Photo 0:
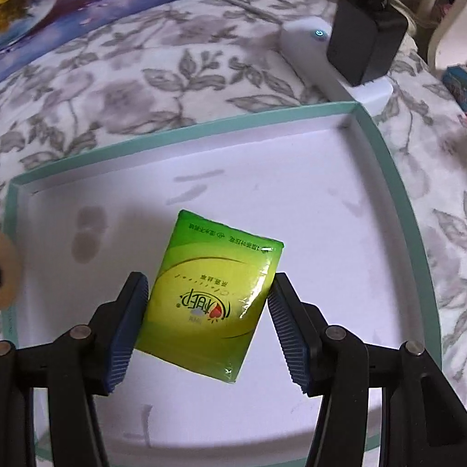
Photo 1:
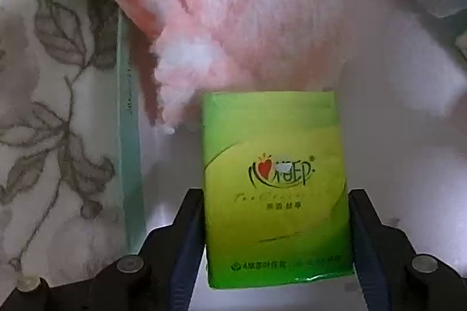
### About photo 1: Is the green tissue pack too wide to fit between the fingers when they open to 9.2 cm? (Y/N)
N

